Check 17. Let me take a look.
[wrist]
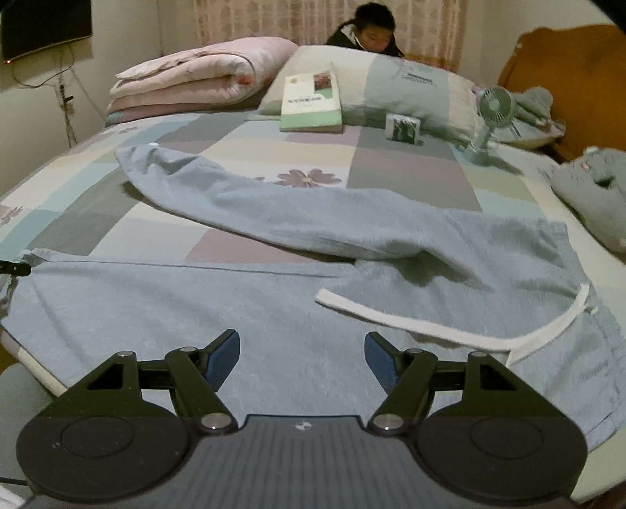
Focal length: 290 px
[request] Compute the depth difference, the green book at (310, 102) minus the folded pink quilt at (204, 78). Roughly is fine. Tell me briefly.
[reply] Just about -16 cm.
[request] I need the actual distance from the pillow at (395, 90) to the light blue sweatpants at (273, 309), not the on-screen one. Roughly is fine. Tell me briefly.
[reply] Straight line: 73 cm.
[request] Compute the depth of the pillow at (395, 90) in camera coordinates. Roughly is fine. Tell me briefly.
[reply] It's roughly 68 cm from the lens.
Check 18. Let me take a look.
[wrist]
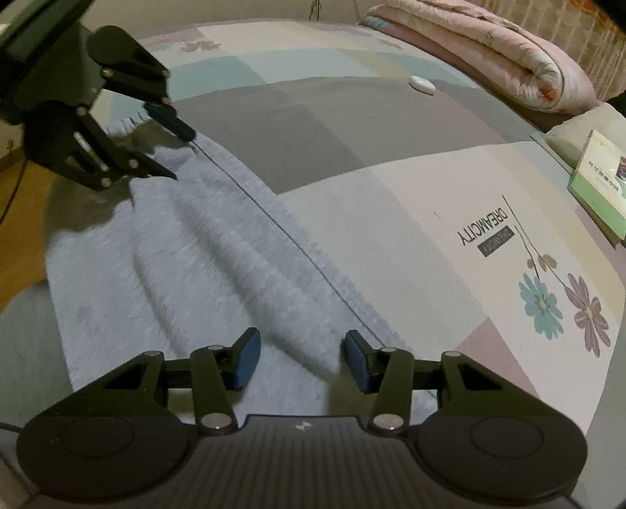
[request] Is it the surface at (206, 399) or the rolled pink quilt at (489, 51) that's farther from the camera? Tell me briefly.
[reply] The rolled pink quilt at (489, 51) is further away.
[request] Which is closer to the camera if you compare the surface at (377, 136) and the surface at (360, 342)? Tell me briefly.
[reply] That would be the surface at (360, 342).
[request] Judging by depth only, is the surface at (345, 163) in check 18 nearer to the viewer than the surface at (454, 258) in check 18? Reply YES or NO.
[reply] NO.
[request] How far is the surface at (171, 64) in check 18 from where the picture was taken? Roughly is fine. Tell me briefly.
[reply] 42 cm or so.
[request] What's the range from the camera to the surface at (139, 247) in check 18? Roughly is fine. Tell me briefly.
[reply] Approximately 18 cm.
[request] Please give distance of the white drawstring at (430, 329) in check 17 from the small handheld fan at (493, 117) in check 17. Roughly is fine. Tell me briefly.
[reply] approx 58 cm
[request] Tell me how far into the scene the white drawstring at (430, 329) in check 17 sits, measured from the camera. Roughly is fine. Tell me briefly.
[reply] Roughly 25 cm.
